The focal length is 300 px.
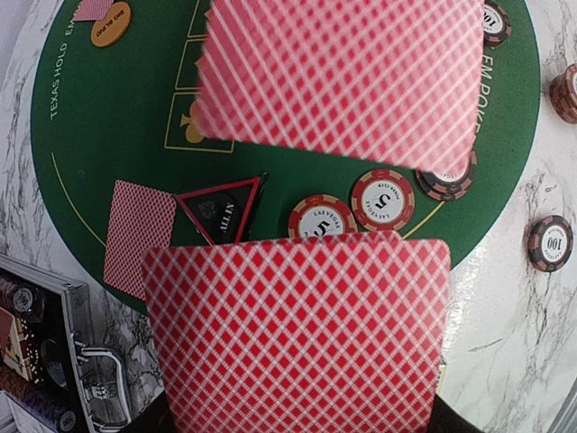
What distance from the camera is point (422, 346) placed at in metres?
0.05

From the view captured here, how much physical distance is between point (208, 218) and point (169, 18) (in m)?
0.17

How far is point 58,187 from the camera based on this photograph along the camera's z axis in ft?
0.75

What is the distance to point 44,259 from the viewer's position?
24.0cm

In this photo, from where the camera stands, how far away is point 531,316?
6.81 inches

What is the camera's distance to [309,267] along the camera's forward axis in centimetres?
5.5

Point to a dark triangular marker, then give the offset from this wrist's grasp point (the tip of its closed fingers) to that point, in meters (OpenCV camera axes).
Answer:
(221,207), offset (-0.047, -0.063, 0.098)

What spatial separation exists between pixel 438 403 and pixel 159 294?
7.1 centimetres

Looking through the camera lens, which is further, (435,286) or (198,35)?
(198,35)

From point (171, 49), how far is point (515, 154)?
0.27m

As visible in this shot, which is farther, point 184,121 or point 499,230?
point 184,121

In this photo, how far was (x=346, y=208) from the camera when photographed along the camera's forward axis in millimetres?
175

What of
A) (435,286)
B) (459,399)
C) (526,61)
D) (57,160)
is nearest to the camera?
(435,286)

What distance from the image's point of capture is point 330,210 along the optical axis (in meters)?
0.18

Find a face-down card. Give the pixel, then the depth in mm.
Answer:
[136,235], 214 mm

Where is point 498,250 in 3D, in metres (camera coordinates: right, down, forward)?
(0.139, 0.019, 0.175)

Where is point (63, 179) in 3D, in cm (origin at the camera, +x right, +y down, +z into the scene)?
(-21.5, -4.1, 22.6)

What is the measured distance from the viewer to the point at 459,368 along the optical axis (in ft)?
0.60

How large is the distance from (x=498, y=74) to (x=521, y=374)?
0.23 meters
